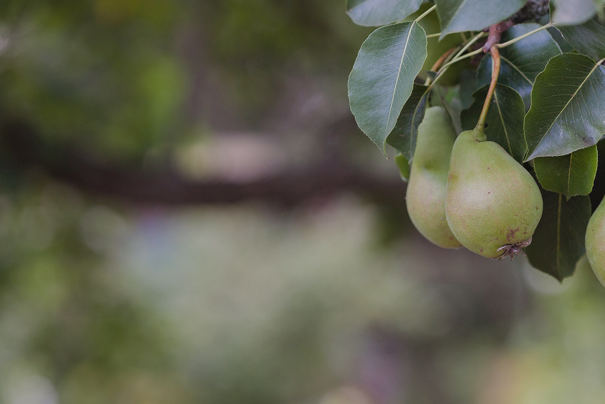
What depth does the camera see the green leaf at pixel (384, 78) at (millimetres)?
389
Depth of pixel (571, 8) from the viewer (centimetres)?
31.3
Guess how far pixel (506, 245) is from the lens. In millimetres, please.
388
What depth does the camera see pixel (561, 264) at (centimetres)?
46.9
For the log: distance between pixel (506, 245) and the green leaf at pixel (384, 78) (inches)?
4.5
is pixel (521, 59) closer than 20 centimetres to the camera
No
